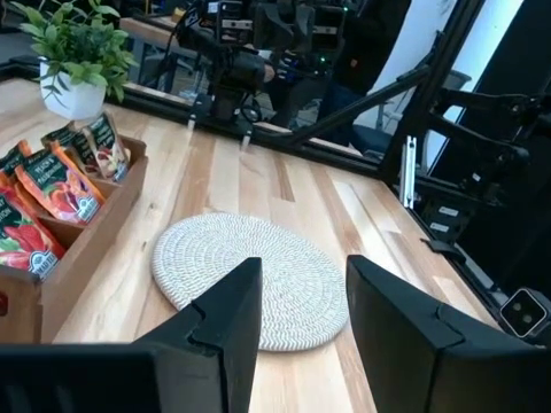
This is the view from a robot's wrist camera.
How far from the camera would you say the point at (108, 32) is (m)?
Roughly 0.530 meters from the viewpoint.
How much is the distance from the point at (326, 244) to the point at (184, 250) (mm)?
The distance is about 190 millimeters.
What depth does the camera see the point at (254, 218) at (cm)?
It's about 45.7 centimeters away.
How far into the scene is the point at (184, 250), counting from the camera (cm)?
The camera is 35.9 centimeters from the point at (184, 250).
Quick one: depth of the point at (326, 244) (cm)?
Depth: 47.2 centimeters.
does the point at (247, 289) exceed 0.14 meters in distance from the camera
No
